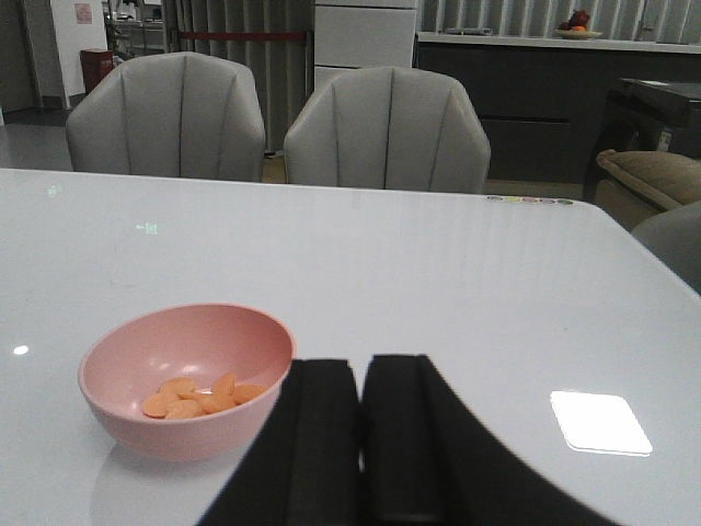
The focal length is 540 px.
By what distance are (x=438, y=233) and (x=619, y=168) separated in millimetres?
956

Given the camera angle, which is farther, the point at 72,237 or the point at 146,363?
the point at 72,237

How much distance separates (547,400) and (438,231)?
349 mm

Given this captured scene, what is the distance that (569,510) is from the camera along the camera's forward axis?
2.90 inches

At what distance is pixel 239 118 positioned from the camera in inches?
50.00

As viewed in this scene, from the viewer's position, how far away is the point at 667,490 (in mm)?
339

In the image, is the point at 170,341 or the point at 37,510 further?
the point at 170,341

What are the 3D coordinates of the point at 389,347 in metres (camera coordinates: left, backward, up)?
(-0.037, -0.473, -0.086)

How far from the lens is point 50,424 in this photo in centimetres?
37.4

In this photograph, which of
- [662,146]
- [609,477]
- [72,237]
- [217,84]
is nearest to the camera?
[609,477]

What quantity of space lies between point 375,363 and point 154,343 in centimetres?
32.0

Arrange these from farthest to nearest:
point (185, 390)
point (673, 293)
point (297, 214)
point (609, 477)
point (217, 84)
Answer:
point (217, 84)
point (297, 214)
point (673, 293)
point (185, 390)
point (609, 477)

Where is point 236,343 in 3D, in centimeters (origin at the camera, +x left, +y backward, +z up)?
(8.5, -41.2, -7.1)

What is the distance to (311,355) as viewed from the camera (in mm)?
457

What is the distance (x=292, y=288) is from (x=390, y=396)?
464 millimetres

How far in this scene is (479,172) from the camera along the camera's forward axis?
1176 millimetres

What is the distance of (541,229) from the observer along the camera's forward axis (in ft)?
2.468

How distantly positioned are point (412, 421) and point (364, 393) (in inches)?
0.55

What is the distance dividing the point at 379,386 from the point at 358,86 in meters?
1.240

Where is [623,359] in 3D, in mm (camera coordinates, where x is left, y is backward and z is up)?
(-239, -470, -95)

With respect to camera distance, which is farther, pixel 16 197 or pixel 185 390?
pixel 16 197

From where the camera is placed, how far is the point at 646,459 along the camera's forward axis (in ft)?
1.191

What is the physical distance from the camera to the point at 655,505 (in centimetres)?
32.8
